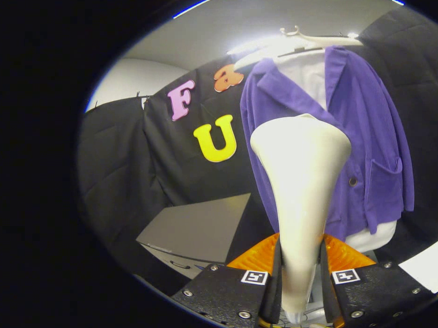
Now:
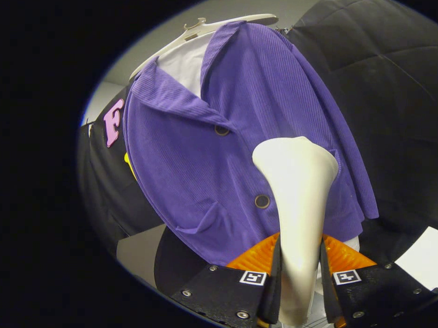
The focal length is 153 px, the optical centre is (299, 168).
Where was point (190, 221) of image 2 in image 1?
hidden
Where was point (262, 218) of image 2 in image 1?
[348, 191]
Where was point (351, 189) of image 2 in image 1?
[401, 184]
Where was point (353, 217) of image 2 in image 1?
[398, 204]
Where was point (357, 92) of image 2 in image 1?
[416, 111]
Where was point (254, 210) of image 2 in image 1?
[346, 185]
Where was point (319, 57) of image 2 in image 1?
[387, 72]
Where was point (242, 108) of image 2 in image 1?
[353, 124]
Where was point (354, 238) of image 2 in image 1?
[394, 221]
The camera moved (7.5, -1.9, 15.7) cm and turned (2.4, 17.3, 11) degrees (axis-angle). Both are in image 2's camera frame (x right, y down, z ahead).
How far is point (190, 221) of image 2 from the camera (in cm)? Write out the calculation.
Same point in image 1: hidden, so can't triangulate
Estimated depth ≈ 19.4 cm
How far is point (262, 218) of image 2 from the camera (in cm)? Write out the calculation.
Same point in image 1: (348, 191)
Lens distortion: too large to triangulate
Estimated depth ≈ 21.0 cm
